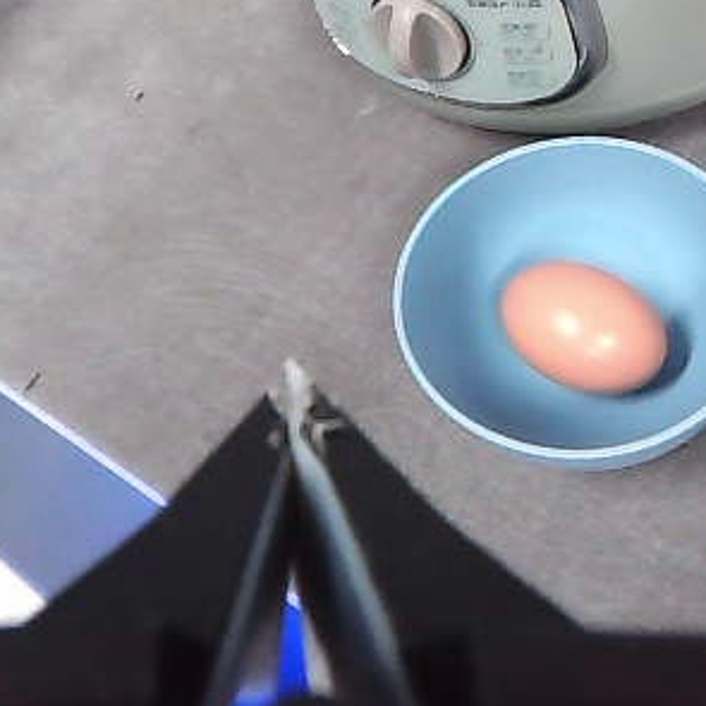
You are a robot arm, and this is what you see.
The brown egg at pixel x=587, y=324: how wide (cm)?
5.8 cm
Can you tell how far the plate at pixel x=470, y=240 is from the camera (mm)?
401 mm
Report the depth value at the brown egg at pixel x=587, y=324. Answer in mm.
366 mm
